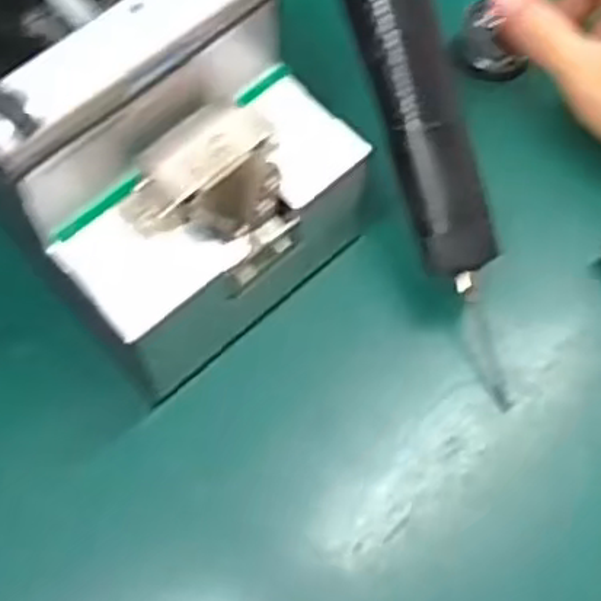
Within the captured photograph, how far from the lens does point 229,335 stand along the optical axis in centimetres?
41.5

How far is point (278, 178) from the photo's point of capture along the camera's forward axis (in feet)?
1.192

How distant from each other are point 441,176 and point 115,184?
5.50 inches

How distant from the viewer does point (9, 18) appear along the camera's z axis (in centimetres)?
37.2

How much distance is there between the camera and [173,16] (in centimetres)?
32.3

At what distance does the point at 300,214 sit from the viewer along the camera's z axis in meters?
0.371

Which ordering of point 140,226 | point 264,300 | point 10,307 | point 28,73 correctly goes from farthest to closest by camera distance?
point 10,307
point 264,300
point 140,226
point 28,73

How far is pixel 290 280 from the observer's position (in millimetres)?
415

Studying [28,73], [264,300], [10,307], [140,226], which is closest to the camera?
[28,73]

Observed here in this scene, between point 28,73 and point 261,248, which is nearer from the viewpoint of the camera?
point 28,73

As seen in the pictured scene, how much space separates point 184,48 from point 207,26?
12mm

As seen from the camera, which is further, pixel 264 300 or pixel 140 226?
pixel 264 300

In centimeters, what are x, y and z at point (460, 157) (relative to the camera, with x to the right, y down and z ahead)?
(7.0, -6.2, 40.4)

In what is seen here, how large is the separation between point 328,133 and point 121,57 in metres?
0.096

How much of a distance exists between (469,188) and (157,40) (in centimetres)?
15.5

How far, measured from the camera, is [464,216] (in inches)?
15.86

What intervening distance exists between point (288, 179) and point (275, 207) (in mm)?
13

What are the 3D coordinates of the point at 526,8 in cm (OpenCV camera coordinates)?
(10.9, -14.2, 44.4)

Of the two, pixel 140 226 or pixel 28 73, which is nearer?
pixel 28 73

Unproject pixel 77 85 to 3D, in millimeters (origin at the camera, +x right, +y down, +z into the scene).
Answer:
(-77, -74, 311)

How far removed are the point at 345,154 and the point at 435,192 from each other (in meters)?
0.049

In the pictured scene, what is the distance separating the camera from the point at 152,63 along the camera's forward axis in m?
0.324

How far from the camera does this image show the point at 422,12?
1.290 ft
